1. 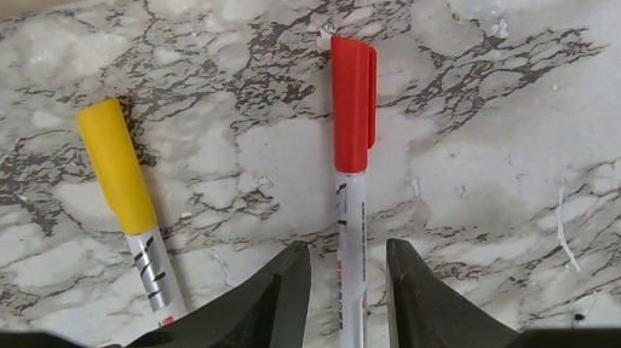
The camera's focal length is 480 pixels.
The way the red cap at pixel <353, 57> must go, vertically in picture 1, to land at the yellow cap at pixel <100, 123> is down.
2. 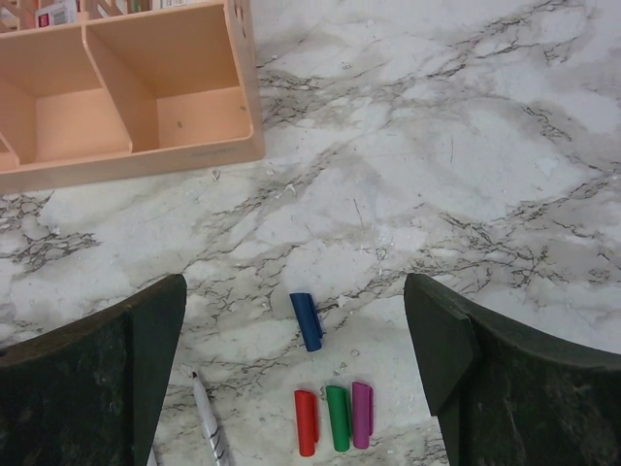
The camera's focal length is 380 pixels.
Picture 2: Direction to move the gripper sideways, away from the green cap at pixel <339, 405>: left.
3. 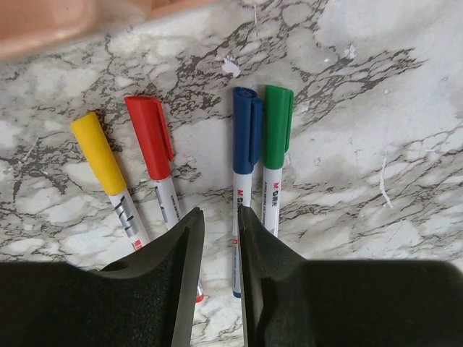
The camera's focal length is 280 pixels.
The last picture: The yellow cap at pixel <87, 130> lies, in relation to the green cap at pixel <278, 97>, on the left side of it in the image.
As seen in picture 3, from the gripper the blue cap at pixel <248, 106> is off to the right.
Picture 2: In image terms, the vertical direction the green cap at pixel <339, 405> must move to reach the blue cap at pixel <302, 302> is up.
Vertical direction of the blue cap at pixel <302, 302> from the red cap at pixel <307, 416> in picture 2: up
